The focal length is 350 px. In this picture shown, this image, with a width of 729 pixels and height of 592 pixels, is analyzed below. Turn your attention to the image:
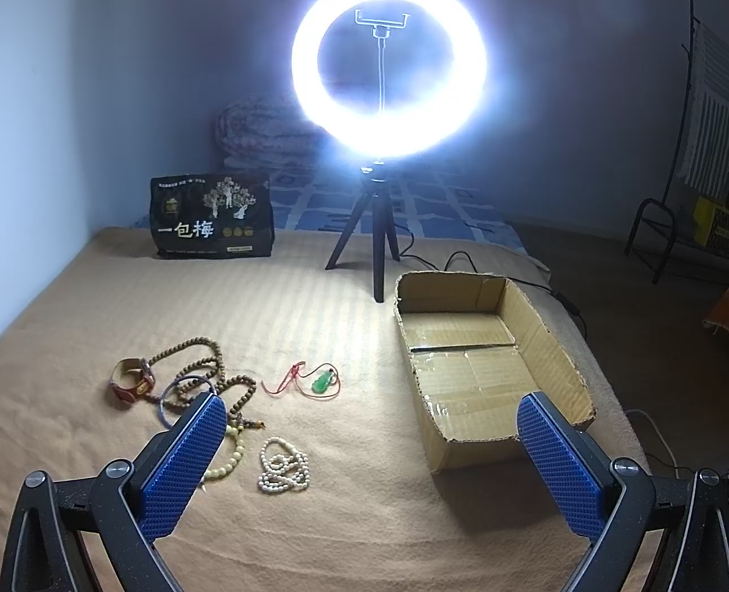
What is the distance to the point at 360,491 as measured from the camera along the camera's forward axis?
27.1cm

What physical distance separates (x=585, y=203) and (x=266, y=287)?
1884 millimetres

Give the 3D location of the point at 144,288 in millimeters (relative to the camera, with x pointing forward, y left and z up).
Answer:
(502, 373, 13)

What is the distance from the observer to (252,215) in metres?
0.57

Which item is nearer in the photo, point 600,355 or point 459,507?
point 459,507

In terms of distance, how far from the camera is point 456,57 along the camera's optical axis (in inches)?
14.11

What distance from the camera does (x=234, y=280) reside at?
21.20 inches

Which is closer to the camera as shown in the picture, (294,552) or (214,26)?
(294,552)

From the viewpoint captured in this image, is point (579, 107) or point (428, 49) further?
point (579, 107)

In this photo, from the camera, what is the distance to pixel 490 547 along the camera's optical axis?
0.22 meters

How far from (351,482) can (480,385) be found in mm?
186

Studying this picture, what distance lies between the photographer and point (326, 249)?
641 mm

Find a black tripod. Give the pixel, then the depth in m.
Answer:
(379, 235), 0.510 m

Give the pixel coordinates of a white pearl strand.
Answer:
(284, 466)

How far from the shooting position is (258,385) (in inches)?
14.34

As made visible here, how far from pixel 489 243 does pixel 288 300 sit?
0.48 meters

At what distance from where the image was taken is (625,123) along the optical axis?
1.34 m

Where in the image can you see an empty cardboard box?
(486, 365)

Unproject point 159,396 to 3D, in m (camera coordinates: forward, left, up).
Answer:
(0.333, 0.234, -0.114)

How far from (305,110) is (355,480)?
46.2 cm
